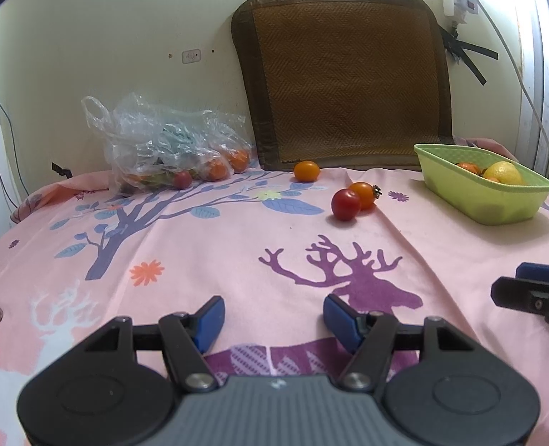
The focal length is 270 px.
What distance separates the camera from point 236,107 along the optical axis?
0.42m

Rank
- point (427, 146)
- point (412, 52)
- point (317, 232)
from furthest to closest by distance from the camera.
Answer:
point (412, 52)
point (427, 146)
point (317, 232)

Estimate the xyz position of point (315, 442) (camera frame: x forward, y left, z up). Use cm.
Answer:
(3.8, -0.8, -4.2)

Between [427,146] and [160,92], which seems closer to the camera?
[427,146]

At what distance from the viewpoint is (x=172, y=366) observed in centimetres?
6.2

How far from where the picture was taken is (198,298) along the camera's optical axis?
17.0 centimetres

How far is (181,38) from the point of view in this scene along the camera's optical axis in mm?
354

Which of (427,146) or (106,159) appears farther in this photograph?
(106,159)

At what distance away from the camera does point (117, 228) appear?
0.903ft

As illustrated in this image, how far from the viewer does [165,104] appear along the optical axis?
0.41m

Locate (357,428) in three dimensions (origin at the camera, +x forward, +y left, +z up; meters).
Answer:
(0.040, -0.017, -0.041)

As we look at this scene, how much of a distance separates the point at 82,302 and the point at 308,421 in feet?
0.68

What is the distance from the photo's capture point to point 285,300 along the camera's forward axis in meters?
0.16

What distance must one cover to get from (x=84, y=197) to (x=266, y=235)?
392 mm

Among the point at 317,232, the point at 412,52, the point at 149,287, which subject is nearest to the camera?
the point at 149,287

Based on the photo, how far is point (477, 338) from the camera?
0.365 ft

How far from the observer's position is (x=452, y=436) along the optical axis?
0.101ft

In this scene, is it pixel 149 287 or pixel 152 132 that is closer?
pixel 149 287

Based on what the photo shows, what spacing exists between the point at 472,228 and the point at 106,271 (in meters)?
0.35

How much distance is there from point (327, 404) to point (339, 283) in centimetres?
12.9

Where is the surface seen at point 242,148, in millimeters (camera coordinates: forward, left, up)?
(422, 52, 121)

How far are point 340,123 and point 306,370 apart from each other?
15.67 inches

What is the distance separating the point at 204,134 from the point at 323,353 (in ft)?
1.22
